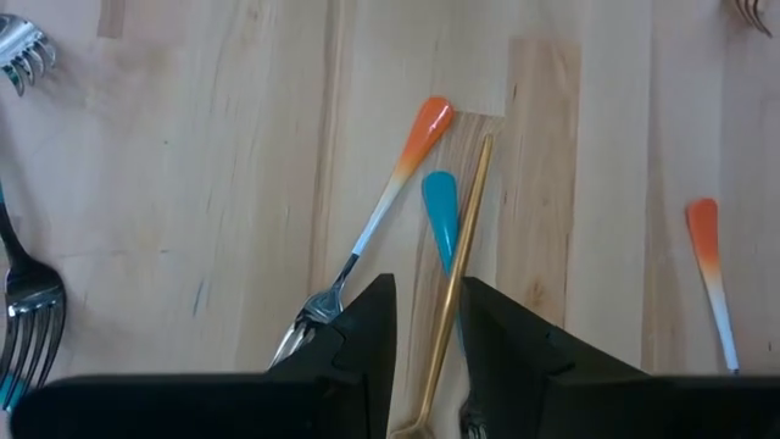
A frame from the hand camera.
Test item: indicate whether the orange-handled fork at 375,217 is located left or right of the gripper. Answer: left
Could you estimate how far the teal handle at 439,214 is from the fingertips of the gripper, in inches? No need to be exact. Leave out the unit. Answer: 4
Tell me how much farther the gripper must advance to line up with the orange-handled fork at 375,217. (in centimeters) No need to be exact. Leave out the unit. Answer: 10
